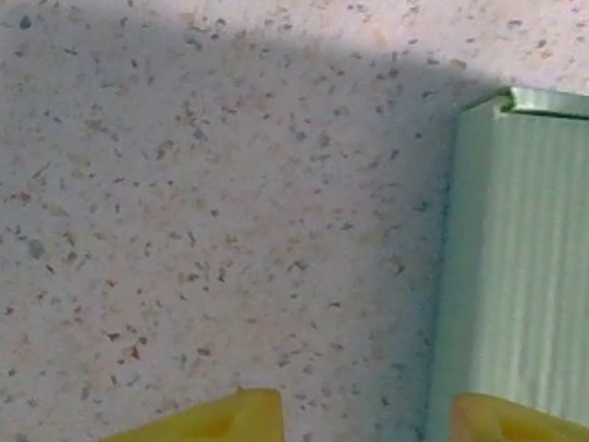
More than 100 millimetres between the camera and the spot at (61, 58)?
yes
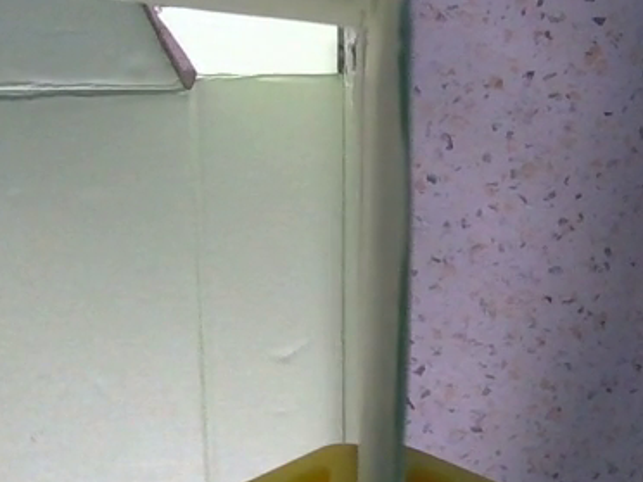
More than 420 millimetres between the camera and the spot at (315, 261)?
no
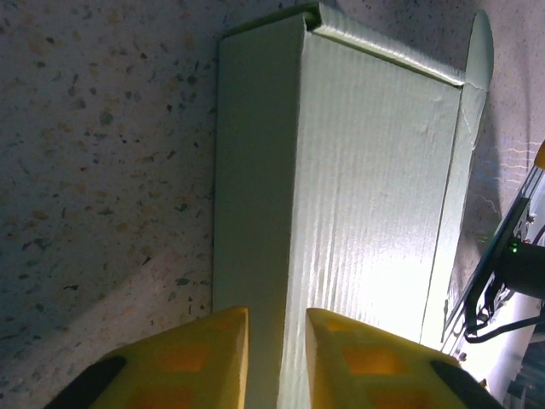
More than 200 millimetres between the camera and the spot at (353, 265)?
no
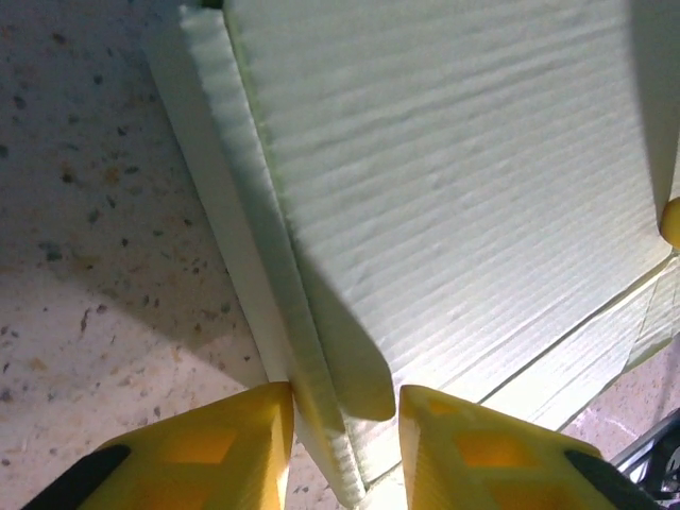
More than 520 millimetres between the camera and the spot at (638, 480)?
no
